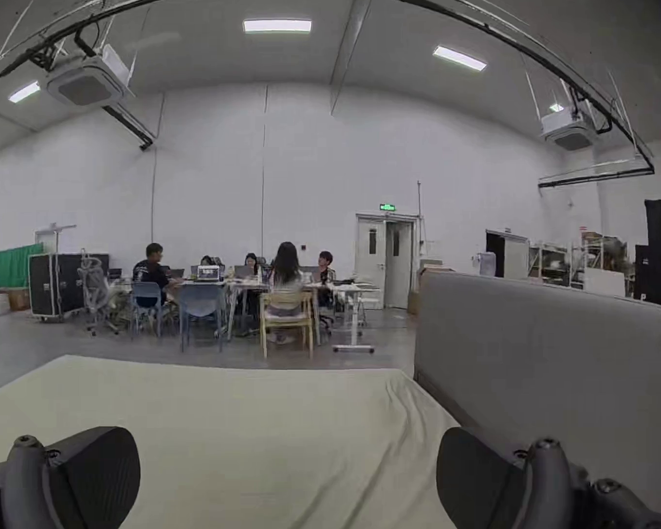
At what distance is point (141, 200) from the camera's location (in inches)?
206.97

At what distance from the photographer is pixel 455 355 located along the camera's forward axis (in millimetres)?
944

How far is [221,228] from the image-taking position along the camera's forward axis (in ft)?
18.355

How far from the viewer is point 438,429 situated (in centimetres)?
77.2

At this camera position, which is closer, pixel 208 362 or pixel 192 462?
pixel 192 462

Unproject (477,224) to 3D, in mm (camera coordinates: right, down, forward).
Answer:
(3907, -1138, 6768)

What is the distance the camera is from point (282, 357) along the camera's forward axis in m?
2.866

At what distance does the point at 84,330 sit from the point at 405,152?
7504 mm

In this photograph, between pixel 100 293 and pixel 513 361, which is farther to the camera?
pixel 100 293

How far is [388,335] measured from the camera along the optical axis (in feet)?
13.593

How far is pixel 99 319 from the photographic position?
337.3cm

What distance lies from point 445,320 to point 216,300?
2.499m

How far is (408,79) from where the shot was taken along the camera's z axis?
5.652 metres

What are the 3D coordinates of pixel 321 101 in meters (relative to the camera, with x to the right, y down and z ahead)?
(-0.073, -3.891, 5.962)

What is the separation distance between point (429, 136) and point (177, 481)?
7696 millimetres

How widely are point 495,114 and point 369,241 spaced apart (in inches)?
218.29

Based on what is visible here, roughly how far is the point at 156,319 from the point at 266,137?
451.5 centimetres

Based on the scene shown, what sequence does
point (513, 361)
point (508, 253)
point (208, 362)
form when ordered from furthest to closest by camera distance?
point (508, 253) > point (208, 362) > point (513, 361)

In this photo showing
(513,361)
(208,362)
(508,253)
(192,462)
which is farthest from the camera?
(508,253)

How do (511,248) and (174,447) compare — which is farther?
(511,248)

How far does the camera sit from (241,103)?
563.6cm

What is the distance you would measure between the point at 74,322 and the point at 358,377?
5163mm

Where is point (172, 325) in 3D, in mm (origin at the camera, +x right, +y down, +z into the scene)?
(-2553, 946, 3918)
